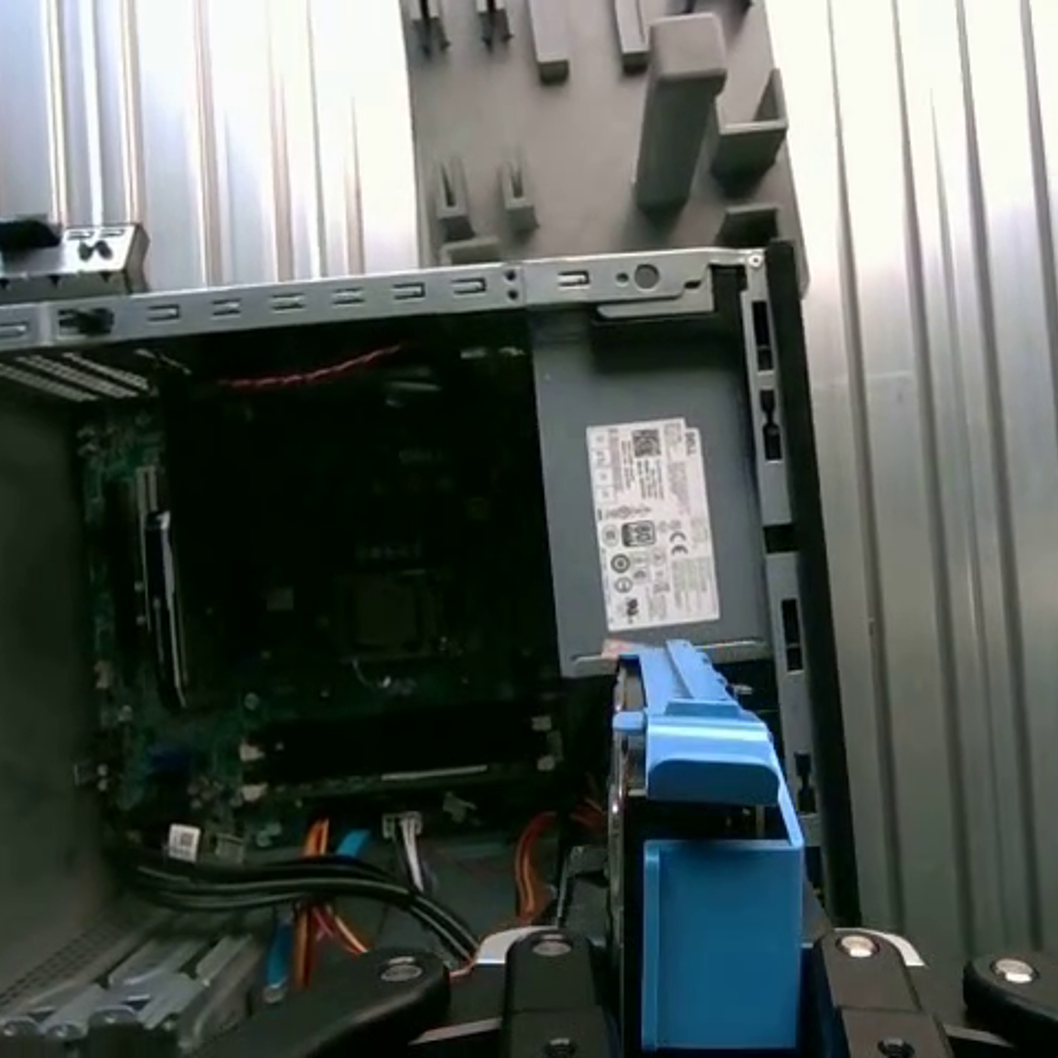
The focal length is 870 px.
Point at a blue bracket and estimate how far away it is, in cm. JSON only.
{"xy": [721, 902], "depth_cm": 11.0}
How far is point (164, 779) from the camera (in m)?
0.449
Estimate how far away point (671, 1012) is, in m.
0.109
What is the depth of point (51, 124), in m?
0.482
